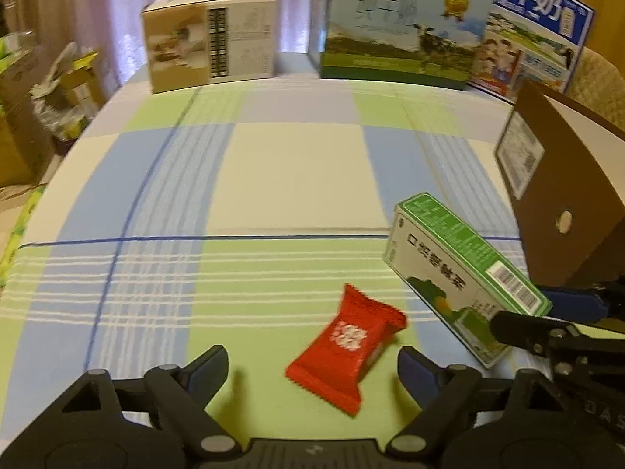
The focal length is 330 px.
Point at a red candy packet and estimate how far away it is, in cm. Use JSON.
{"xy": [331, 367], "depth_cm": 17.0}
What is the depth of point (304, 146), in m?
0.318
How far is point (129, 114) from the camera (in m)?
0.344
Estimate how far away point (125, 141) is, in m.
0.307
